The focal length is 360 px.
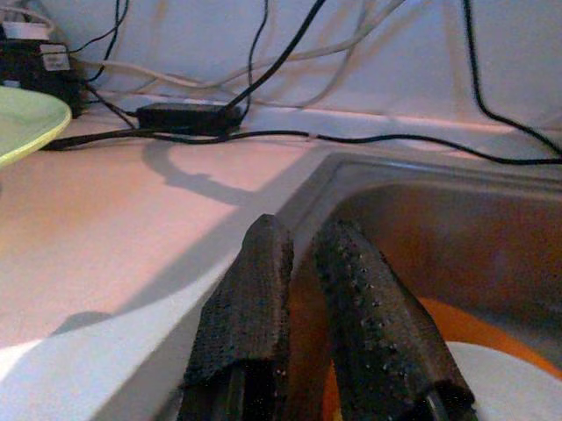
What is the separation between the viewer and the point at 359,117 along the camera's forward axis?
1.415 feet

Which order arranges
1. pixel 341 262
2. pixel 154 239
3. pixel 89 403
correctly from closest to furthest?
pixel 341 262, pixel 89 403, pixel 154 239

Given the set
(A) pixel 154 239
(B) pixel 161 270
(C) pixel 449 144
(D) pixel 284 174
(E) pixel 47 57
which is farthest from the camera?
(E) pixel 47 57

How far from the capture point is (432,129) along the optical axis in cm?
40.8

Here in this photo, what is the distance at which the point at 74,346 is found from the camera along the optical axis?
0.471ft

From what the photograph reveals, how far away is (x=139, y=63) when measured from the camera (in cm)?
51.3

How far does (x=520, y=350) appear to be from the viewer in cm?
33.0

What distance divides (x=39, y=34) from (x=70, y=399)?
54.5cm

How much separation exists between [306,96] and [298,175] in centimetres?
15.6

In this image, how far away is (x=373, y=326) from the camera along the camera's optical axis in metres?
0.06

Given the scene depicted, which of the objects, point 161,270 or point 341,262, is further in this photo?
point 161,270

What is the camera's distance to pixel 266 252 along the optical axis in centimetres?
7.6

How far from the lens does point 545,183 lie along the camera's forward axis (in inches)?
13.06

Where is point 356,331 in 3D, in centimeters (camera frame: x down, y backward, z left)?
(2.3, -6.5, -1.5)

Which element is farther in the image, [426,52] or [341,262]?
[426,52]

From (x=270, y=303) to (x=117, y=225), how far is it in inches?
8.28

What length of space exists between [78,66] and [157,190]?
0.38m

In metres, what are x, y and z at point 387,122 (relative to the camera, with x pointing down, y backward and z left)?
(-0.106, -0.424, -0.133)

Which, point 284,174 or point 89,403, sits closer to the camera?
point 89,403

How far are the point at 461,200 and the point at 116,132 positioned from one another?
0.39 metres

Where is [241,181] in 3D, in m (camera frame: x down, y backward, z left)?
(-0.026, -0.327, 0.034)

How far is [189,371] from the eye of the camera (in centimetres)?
6.1

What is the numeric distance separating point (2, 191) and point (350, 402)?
1.112 feet
